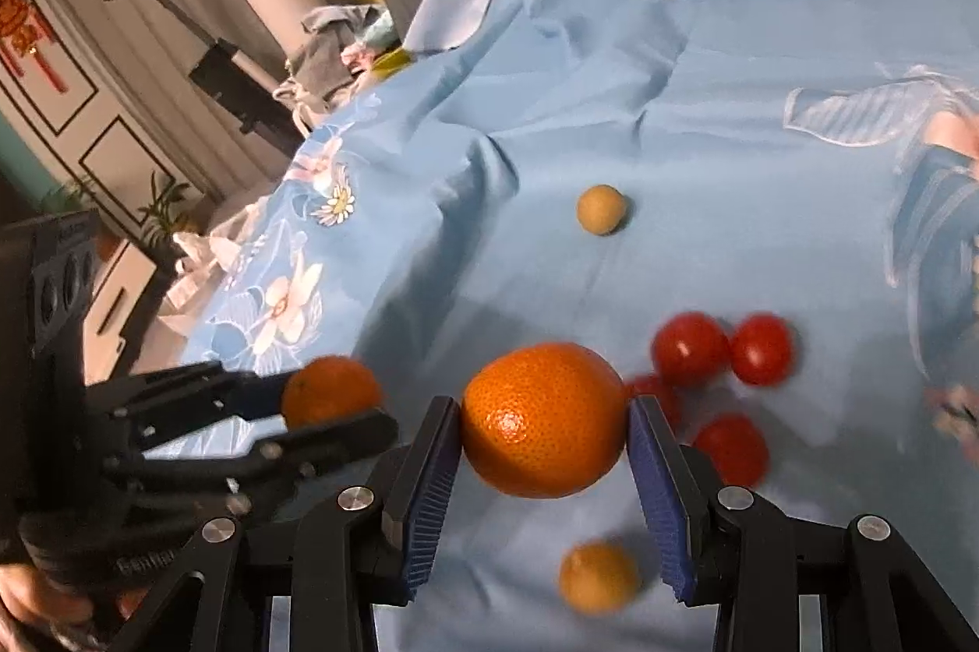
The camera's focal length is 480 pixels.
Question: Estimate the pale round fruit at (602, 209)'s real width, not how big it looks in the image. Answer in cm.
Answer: 2.7 centimeters

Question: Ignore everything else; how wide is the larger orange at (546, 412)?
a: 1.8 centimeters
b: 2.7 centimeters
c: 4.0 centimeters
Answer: c: 4.0 centimeters

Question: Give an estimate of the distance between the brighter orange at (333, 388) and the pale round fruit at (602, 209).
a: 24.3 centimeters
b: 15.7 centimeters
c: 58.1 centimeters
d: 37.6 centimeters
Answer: b: 15.7 centimeters

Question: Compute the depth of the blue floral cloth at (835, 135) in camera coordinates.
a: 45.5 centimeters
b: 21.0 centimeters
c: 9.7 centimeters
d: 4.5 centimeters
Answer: b: 21.0 centimeters

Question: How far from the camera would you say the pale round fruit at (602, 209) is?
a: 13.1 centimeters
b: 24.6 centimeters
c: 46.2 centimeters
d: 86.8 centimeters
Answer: b: 24.6 centimeters

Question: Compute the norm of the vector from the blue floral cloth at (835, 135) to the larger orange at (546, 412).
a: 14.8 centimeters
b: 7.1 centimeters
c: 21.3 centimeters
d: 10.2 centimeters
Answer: c: 21.3 centimeters

